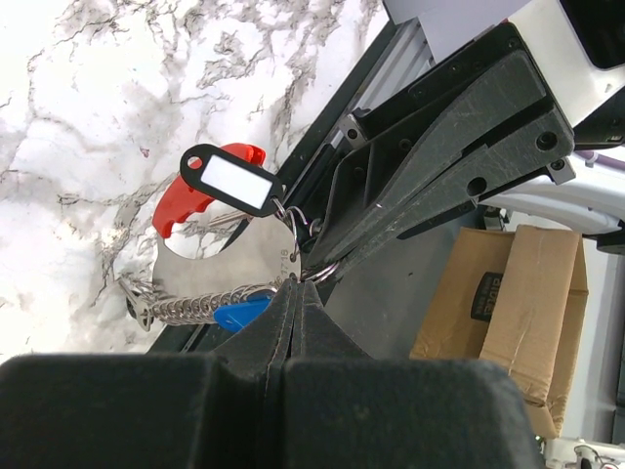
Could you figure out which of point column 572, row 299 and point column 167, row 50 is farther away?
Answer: point column 572, row 299
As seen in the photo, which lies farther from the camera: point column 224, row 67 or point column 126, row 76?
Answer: point column 224, row 67
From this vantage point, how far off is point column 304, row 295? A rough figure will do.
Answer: 12cm
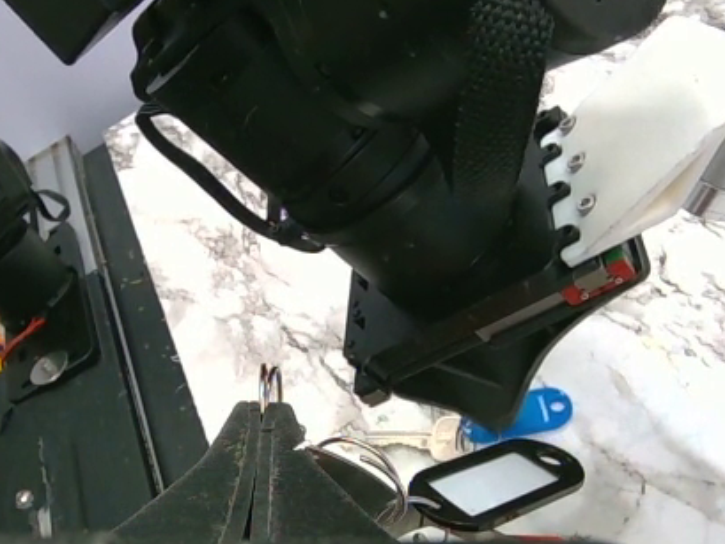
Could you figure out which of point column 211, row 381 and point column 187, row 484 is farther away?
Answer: point column 211, row 381
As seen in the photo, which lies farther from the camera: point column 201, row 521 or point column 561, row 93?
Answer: point column 561, row 93
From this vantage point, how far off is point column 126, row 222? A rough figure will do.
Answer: 58cm
